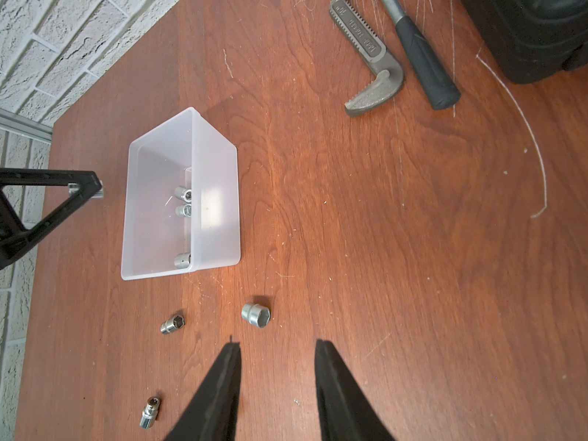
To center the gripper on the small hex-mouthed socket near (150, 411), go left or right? left
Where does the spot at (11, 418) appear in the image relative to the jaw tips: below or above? below
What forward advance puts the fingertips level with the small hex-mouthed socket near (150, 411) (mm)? about 101 mm
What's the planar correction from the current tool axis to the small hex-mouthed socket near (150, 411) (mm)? left 153 mm and down 232 mm
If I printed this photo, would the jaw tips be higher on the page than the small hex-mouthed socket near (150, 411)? yes
